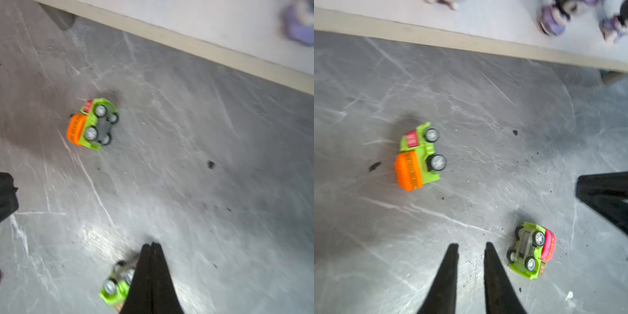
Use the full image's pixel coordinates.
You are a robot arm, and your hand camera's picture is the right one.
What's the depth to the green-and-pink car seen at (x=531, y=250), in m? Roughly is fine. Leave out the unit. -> 0.17
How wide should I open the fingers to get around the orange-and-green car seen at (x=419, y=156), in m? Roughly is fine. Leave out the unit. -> 0.03
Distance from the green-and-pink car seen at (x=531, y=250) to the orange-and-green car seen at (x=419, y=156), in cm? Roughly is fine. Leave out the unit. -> 13
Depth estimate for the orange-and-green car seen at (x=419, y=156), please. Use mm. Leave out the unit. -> 146
